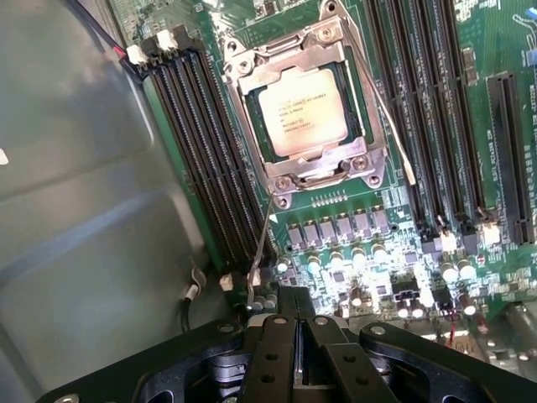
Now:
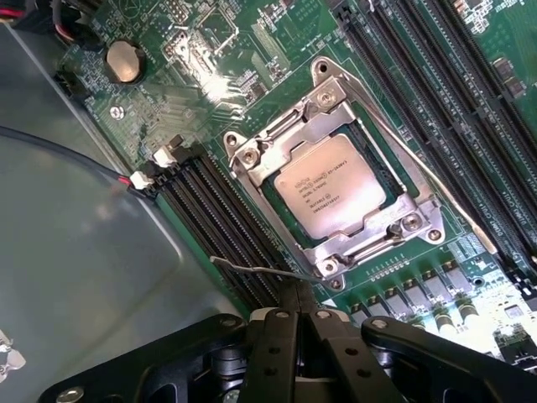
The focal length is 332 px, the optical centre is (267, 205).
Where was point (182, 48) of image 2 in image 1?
out of view
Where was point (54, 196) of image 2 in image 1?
[52, 34]
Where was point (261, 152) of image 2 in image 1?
[255, 65]
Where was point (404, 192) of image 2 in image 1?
[362, 136]
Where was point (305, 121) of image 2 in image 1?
[302, 48]
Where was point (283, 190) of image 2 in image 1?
[264, 105]
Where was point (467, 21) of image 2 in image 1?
[456, 7]
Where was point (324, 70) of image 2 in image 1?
[332, 8]
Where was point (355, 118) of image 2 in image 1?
[343, 60]
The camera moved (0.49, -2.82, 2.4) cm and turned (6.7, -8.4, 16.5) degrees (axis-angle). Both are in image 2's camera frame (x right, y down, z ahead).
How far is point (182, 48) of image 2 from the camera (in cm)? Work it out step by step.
In image 1: out of view, so can't triangulate
Estimated depth ≈ 16.6 cm
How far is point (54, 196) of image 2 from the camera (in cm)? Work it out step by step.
In image 1: (52, 34)
Lens distortion: small
With the camera's turn undone = (52, 34) rotated by (-6.7, 8.4, -16.5) degrees = (93, 144)
Shift in y = 144 - 196 = -52 px
Pixels from centre = 144 - 205 = -61 px
Depth = (focal length × move down - pixels from centre × move ahead) / shift = (332 × (-2.82) - (-61) × 2.4) / (-52) = (-936.24 - (-146.4)) / (-52) = -789.84 / (-52) = 15.2 cm
